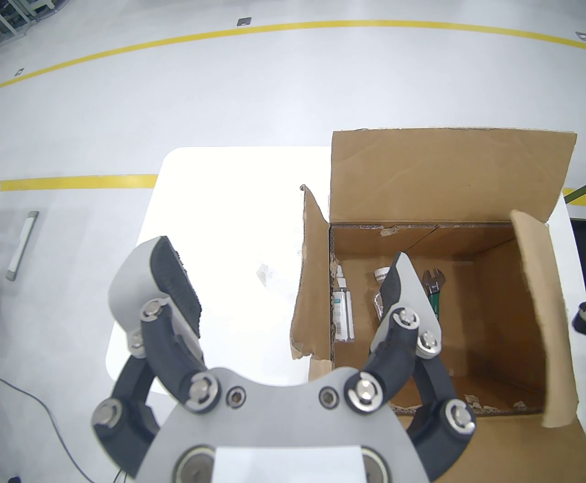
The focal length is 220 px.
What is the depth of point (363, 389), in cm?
5.5
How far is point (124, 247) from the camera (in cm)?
121.8
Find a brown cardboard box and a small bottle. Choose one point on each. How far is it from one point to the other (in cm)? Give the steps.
Brown cardboard box: at (467, 201), depth: about 28.0 cm
Small bottle: at (342, 301), depth: about 39.9 cm
Difference in the image plane: about 21.1 cm
Depth difference = 39.9 - 28.0 = 11.9 cm
Distance = sqrt(difference in the image plane^2 + depth difference^2) = sqrt(21.1^2 + 11.9^2) = 24.2 cm
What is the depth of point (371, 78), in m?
1.39
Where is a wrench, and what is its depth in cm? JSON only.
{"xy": [432, 282], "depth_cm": 41.9}
